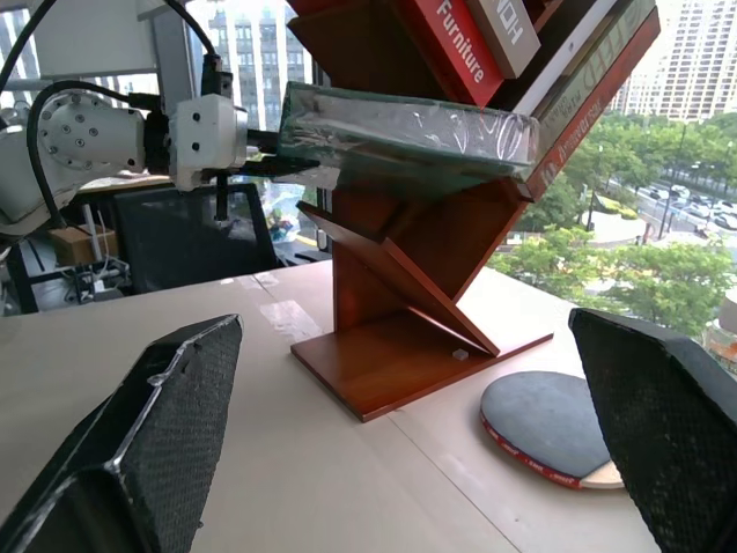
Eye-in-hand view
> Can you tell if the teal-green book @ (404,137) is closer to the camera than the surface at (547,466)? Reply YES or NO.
YES
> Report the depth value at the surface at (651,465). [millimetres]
About 73 millimetres
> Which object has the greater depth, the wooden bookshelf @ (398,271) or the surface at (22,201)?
The wooden bookshelf @ (398,271)
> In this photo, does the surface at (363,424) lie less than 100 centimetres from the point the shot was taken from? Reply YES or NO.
YES
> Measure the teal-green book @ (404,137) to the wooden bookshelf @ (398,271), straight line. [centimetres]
About 19.0 centimetres
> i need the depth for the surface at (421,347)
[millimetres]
About 548 millimetres
